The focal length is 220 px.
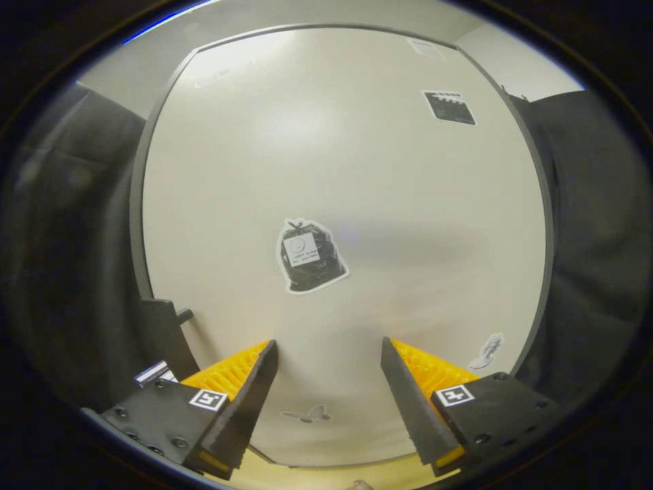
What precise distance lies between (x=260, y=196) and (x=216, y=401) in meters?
0.139

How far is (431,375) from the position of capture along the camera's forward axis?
88 millimetres

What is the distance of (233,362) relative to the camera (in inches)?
4.15

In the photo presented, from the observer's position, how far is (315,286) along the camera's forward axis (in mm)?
145

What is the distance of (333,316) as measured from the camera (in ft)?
0.474

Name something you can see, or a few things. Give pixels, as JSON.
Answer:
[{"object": "pale wall", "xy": [504, 55]}, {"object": "butterfly sticker", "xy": [311, 416]}, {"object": "black bag sticker", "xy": [310, 256]}, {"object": "dark clapperboard sticker", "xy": [449, 107]}]

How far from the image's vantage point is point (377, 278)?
14.4cm

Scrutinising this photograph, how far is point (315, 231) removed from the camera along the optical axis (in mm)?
144

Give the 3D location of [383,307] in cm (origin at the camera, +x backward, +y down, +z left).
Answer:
(-14.4, 4.9, -3.9)

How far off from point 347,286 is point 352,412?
142 millimetres

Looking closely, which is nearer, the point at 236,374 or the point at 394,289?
the point at 236,374

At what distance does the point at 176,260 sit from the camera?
0.146 metres

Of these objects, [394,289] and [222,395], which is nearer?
[222,395]

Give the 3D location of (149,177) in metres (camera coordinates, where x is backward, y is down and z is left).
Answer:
(-0.145, -0.072, 0.160)

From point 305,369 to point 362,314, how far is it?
0.068 m

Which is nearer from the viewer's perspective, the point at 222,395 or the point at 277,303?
the point at 222,395

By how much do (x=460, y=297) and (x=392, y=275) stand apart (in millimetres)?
61

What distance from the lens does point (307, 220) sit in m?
0.145
